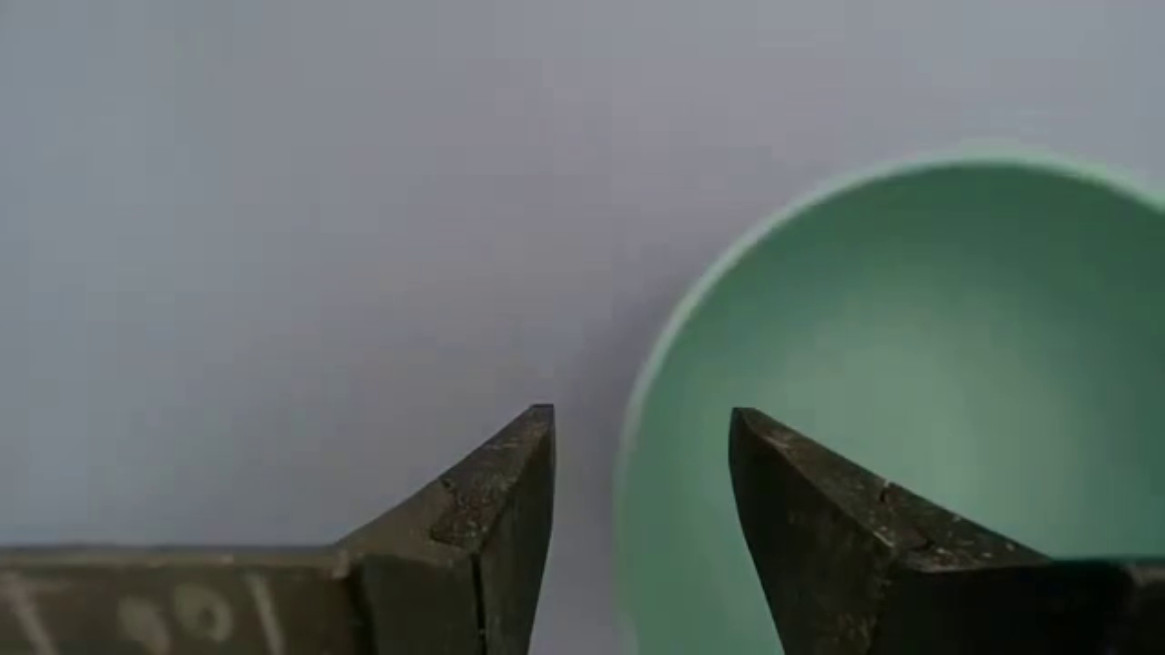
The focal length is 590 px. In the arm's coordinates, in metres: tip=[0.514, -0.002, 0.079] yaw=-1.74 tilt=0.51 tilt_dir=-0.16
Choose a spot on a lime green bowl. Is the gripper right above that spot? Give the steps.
Lime green bowl: pixel (929, 317)
Spot straight below the gripper: (619, 426)
Error right in the picture ≈ 0.086 m
Error up in the picture ≈ 0.031 m
Picture right, in the arm's axes = (cos(yaw), sin(yaw)) = (cos(-1.74), sin(-1.74)) = (-0.168, -0.986)
Picture up, in the arm's axes = (-sin(yaw), cos(yaw)) = (0.986, -0.168)
Move = error right × picture right + error up × picture up = 0.086 × (-0.168, -0.986) + 0.031 × (0.986, -0.168) = (0.016, -0.090) m
Target = tip + move = (0.514, -0.002) + (0.016, -0.090) = (0.530, -0.092) m
Length of the move = √(0.016² + (-0.090)²) = 0.091 m
Lined up (within 0.02 m)? 0.091 ≥ 0.02, so no
